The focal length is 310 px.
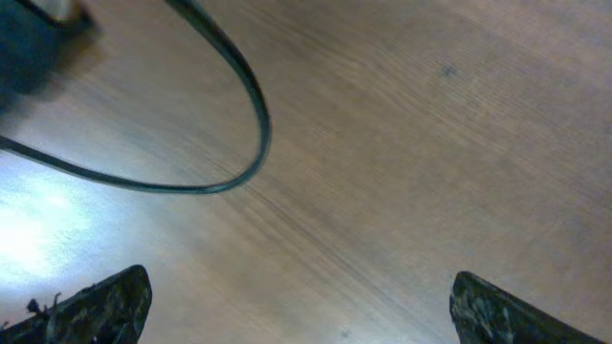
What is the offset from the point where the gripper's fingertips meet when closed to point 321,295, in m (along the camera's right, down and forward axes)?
(0.017, 0.078, 0.185)

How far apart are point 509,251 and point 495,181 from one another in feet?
0.200

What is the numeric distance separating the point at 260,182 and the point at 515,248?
0.760 ft

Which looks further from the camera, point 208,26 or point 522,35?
point 208,26

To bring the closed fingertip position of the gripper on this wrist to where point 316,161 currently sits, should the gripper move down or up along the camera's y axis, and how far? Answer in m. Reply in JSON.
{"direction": "up", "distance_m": 0.045}

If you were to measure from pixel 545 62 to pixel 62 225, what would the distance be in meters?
0.497

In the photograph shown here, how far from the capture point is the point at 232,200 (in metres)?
0.301

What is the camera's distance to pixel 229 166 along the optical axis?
30.5 centimetres

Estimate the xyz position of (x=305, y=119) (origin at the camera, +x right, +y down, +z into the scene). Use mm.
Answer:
(2, -50, 299)

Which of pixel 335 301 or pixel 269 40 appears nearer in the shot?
pixel 335 301

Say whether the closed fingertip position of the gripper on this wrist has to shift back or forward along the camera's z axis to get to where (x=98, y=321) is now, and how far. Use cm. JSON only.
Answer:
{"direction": "back", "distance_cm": 2.4}

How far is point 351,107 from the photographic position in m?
0.295

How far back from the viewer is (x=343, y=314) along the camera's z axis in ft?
0.903

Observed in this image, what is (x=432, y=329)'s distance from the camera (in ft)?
0.866

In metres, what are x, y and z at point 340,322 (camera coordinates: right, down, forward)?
(0.034, 0.135, 0.275)

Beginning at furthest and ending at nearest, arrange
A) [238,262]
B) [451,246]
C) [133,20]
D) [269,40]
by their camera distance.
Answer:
1. [133,20]
2. [269,40]
3. [238,262]
4. [451,246]

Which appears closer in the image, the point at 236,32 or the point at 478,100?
the point at 478,100

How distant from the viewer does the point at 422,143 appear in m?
0.282

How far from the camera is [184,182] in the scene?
12.19 inches

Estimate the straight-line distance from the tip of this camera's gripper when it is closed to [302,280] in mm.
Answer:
200

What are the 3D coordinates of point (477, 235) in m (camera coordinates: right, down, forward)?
(0.151, 0.056, 0.267)

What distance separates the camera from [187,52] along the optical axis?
325 millimetres

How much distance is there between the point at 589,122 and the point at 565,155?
3.5 centimetres

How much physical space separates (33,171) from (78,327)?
0.367m

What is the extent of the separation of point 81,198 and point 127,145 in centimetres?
7.4

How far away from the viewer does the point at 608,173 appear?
259 millimetres

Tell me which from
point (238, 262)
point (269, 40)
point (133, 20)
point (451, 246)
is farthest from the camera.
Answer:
point (133, 20)
